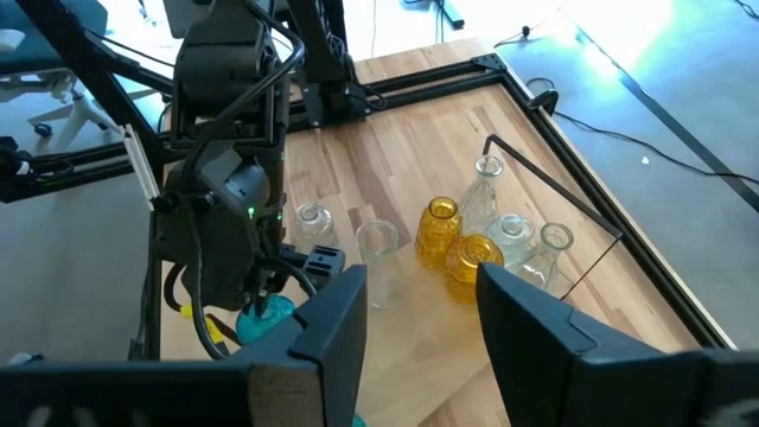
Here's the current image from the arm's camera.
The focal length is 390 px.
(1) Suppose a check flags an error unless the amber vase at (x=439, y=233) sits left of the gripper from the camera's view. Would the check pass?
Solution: no
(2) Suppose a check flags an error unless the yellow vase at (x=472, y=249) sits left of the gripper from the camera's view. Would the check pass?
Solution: no
